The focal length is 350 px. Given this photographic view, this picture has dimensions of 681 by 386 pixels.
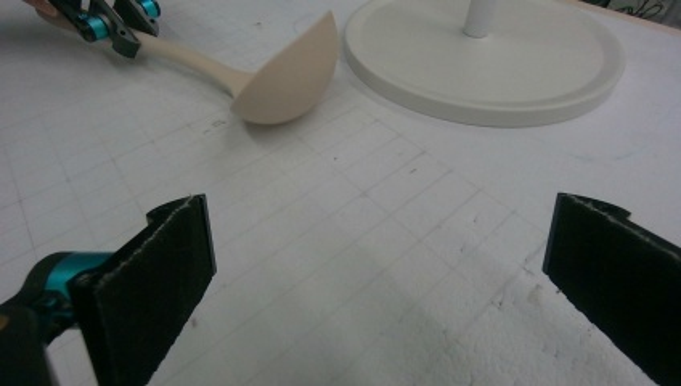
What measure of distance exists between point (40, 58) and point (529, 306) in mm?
390

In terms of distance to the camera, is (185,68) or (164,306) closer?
(164,306)

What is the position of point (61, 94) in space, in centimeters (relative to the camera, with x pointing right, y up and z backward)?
(-20.3, 7.2, -25.2)

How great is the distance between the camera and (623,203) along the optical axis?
0.173m

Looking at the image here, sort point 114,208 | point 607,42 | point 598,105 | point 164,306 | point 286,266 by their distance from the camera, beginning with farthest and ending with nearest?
point 607,42, point 598,105, point 114,208, point 286,266, point 164,306

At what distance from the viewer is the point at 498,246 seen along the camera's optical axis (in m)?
0.159

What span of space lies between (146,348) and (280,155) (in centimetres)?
14.9

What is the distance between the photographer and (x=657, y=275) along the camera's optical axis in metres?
0.063

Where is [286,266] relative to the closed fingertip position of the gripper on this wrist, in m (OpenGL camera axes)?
(-0.032, -0.026, -0.042)

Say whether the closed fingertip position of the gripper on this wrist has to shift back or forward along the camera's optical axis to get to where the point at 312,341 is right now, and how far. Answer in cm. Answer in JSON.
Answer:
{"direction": "forward", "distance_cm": 2.1}

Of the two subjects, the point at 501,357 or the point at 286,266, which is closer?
the point at 501,357

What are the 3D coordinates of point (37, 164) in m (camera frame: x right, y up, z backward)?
(-0.177, 0.016, -0.202)

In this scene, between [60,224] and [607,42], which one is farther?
[607,42]

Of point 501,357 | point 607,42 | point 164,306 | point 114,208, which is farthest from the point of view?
point 607,42

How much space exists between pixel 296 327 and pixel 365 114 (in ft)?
0.460

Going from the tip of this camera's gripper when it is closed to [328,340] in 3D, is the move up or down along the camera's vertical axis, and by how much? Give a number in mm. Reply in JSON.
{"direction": "down", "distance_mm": 50}

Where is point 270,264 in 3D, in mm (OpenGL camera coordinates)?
(-31, -32, -156)

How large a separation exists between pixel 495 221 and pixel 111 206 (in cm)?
19.4

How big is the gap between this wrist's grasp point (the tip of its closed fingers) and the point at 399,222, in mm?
61

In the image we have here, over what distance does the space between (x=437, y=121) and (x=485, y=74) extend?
0.169ft

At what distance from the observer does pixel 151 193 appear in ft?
0.609

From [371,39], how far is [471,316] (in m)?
0.215

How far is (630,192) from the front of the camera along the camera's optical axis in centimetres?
17.8

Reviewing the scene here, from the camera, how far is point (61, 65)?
28.1 centimetres

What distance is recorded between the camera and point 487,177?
0.187 meters

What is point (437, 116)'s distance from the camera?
22.1 cm

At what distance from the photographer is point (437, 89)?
0.735 feet
